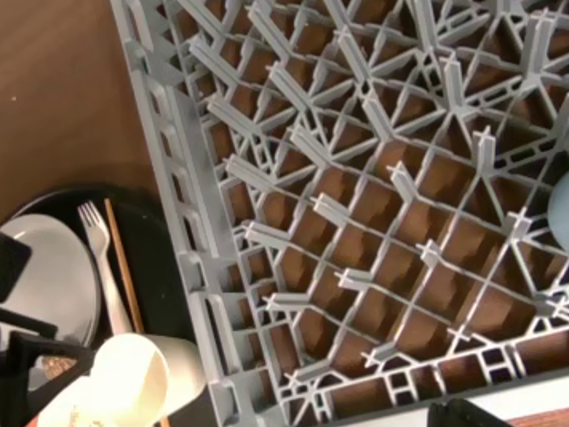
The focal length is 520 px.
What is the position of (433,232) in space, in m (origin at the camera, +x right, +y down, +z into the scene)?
(0.111, 0.015, 0.410)

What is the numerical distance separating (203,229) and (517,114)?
0.245 m

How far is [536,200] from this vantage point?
1.262ft

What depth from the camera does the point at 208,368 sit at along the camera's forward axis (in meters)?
0.356

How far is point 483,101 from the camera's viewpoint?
1.326ft

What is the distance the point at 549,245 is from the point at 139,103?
0.314m

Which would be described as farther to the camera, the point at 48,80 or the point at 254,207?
the point at 48,80

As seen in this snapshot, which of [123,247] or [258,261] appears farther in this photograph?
[123,247]

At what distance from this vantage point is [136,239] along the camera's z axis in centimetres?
50.7

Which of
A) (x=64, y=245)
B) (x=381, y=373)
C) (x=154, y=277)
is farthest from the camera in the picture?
(x=64, y=245)

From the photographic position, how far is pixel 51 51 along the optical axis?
0.596m

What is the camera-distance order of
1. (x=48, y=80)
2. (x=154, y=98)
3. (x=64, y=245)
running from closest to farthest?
(x=154, y=98) → (x=64, y=245) → (x=48, y=80)

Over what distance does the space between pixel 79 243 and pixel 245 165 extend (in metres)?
0.234

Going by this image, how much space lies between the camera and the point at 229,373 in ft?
1.218

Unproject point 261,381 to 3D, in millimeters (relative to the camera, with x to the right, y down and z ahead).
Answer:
(-20, 137, 419)

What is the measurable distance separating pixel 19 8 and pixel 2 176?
0.218m

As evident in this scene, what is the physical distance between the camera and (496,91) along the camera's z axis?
40.2 cm

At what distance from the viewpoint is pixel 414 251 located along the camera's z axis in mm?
403

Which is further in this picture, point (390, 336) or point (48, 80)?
point (48, 80)

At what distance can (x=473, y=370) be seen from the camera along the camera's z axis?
38.5cm

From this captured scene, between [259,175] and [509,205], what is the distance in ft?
0.608

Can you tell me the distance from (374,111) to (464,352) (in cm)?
18.1

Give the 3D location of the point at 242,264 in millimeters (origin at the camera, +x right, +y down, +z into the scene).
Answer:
(-37, 44, 446)
